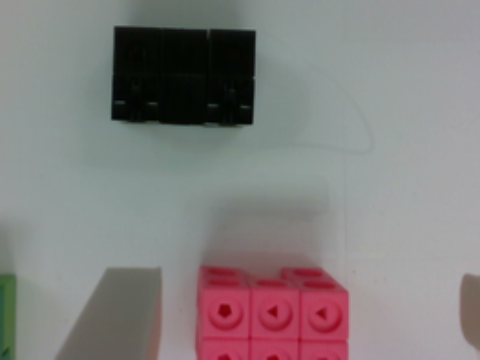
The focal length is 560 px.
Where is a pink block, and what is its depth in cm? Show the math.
Location: (274, 298)
Edge pixels: (274, 280), (274, 337)
Size in the image = 337 - 280 = 57 px
Physical size ≈ 2.2 cm
Depth = focal length × physical size / size in the image = 560 × 2.2 / 57 = 21.6 cm
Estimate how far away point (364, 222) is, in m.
0.263
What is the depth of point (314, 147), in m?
0.263
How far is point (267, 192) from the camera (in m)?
0.262
